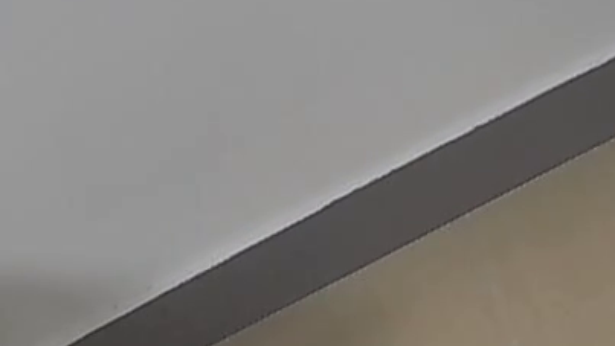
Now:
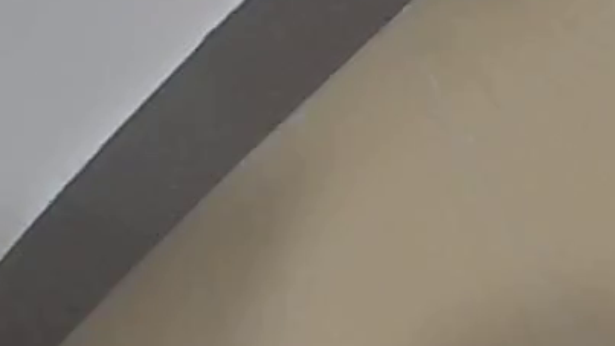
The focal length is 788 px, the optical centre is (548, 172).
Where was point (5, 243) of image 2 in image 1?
[133, 302]
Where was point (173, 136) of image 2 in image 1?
[286, 261]
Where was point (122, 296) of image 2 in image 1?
out of view
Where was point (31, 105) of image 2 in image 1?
[190, 219]
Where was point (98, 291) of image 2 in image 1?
out of view
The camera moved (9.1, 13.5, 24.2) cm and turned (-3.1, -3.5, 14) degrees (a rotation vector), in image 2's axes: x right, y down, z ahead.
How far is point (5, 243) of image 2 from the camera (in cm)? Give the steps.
Match in image 1: (133, 302)
Lens distortion: too large to triangulate
Estimated depth ≈ 56.3 cm
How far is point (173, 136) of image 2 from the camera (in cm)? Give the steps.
Match in image 1: (286, 261)
Lens distortion: too large to triangulate
Estimated depth ≈ 57.5 cm
